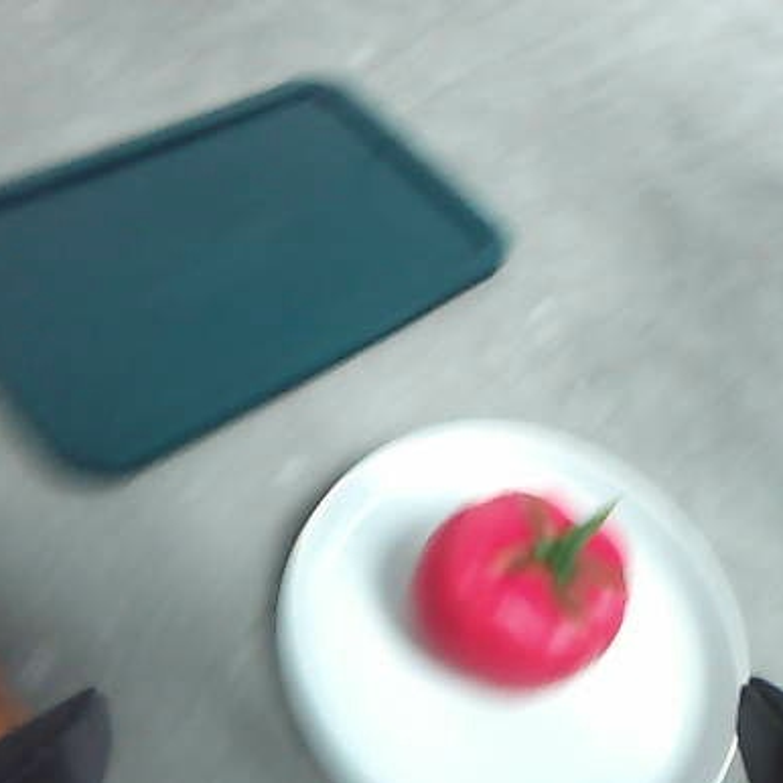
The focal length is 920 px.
how far left or right do the fingers have to go to be in line with the tomato
(Unit: centimetres) Roughly is fine. Use signs: + is right.
Answer:
3
how much further forward from fingertips to the tomato
(Unit: centimetres) Roughly is fine.
Answer:
19
How much does the wrist need to advance for the fingertips to be even with the plate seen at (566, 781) (centimetres)? Roughly is fine.
Answer:
18
From the wrist camera view, is the plate on the gripper's left side?
Answer:
no
How much should the hand move up or down, in its own frame, to line up with the plate (centimetres)? Roughly is fine. Positive means up.
Answer:
-15
